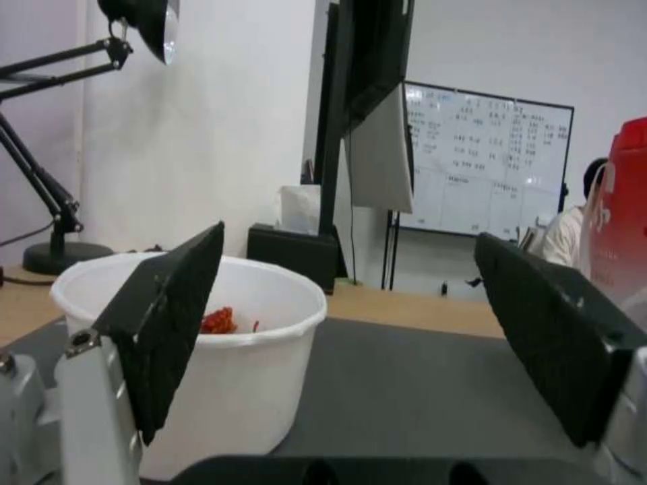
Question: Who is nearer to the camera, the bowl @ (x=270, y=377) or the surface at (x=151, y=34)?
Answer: The bowl @ (x=270, y=377).

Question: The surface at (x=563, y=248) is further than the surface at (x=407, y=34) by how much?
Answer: 120.3 cm.

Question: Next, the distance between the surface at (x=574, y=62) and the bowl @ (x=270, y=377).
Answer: 379.6 cm.

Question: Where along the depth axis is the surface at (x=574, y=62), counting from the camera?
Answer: 295.3 cm.

